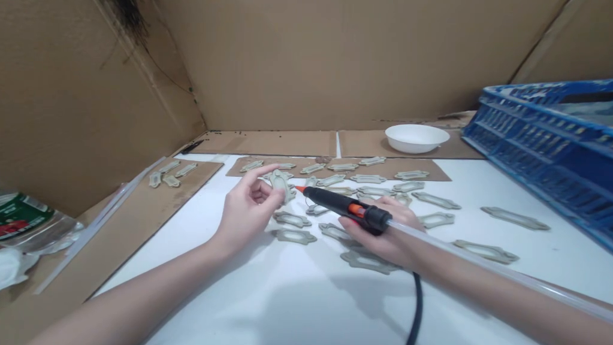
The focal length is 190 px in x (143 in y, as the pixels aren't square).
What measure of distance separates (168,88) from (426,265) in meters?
0.65

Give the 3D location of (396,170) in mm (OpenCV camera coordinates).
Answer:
(172, -8, 400)

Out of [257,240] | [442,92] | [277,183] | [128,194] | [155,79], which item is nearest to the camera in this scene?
[277,183]

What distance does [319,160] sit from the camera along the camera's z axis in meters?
0.44

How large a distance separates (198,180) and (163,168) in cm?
11.6

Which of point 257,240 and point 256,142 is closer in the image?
point 257,240

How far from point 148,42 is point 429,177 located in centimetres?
68.1

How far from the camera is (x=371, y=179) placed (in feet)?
1.24

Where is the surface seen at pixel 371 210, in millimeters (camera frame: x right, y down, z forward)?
(59, 46, 190)

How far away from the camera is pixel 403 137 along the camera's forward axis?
433mm

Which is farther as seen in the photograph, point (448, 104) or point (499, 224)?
point (448, 104)

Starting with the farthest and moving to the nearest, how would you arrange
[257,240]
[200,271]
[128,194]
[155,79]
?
[155,79]
[128,194]
[257,240]
[200,271]

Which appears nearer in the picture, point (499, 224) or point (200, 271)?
point (200, 271)

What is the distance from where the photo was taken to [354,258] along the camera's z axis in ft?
0.83

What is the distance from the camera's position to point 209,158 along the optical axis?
46.6 cm

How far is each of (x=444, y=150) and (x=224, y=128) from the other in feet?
2.07

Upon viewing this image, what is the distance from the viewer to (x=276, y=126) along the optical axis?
23.65 inches

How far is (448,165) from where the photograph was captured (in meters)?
0.42

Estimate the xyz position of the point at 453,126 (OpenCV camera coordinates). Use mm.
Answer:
(397, -171, 566)

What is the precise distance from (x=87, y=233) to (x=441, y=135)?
69.4cm

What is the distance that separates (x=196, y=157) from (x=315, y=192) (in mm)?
397

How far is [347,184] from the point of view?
37.1cm

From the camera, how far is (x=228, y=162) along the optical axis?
0.45 metres
